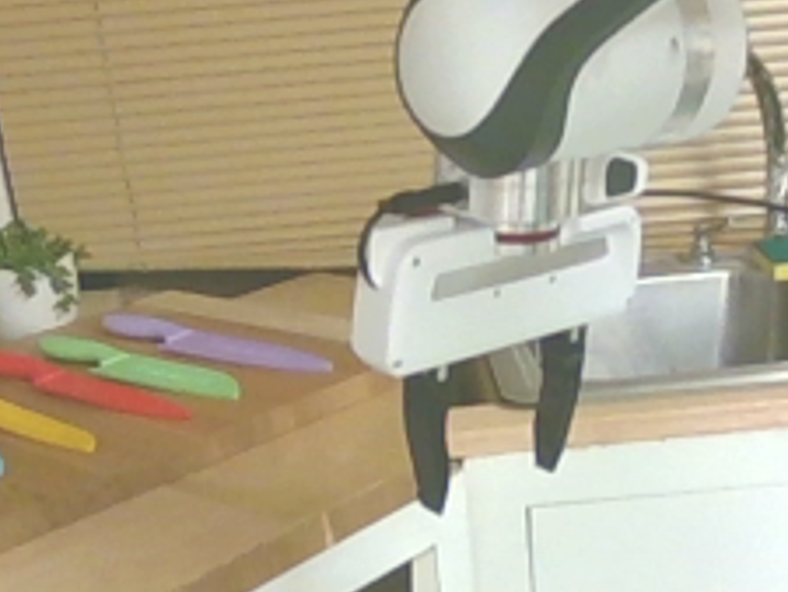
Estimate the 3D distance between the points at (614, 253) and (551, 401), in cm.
9.9
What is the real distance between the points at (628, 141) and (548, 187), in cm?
9.2
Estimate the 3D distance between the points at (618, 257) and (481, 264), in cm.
10.9
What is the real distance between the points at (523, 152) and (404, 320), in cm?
15.8
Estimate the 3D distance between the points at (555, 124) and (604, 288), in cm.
24.0
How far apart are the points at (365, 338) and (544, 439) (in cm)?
17.0
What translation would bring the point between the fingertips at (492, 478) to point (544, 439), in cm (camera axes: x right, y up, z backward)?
3.4, 2.4, -1.5
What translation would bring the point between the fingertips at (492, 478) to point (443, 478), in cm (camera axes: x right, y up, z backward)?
-2.9, 0.1, 4.5
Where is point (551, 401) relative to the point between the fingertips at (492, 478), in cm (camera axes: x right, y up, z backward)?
3.7, 4.8, 0.0
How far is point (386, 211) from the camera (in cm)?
73.5
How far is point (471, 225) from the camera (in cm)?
76.2
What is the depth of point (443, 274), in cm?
76.0
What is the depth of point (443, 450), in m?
0.814
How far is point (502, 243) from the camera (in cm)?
77.2
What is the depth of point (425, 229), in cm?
74.8
